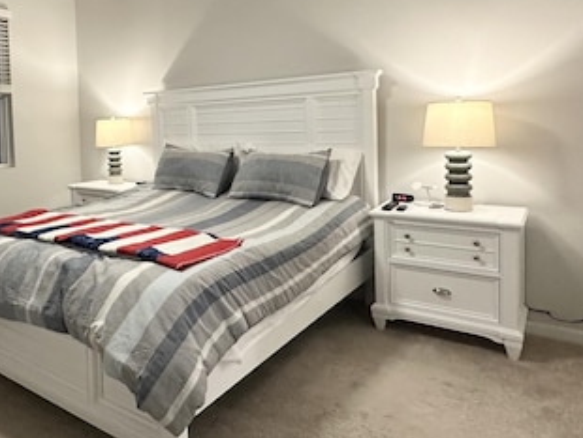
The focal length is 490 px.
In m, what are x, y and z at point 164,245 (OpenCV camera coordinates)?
(-0.55, 0.11, 2.02)

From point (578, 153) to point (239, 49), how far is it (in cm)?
212

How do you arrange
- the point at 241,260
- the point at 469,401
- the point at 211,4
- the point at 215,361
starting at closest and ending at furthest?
the point at 215,361, the point at 241,260, the point at 469,401, the point at 211,4

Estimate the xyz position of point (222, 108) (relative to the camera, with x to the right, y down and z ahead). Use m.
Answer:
(-0.54, -0.85, 3.63)

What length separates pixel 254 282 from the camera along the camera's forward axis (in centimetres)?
199

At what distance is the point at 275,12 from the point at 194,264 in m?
2.28

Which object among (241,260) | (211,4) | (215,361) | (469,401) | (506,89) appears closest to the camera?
(215,361)

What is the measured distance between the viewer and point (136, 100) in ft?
13.5

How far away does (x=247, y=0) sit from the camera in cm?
347

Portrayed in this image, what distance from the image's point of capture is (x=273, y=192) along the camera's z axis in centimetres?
304

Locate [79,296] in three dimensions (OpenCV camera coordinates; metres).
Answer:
(-0.78, 0.28, 1.72)

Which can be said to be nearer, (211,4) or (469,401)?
(469,401)

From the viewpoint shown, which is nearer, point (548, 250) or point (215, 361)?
point (215, 361)

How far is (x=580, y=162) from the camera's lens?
287 cm

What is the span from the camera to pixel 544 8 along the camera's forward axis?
109 inches

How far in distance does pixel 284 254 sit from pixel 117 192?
6.44 feet

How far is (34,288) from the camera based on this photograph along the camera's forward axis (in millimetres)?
1816

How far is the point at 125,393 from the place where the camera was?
5.55 feet

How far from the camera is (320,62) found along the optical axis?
3.35 meters

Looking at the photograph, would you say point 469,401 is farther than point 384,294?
No

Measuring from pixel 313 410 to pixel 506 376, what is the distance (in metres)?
0.94

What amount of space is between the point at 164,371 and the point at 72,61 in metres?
3.76

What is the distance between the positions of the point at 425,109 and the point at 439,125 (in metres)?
0.34
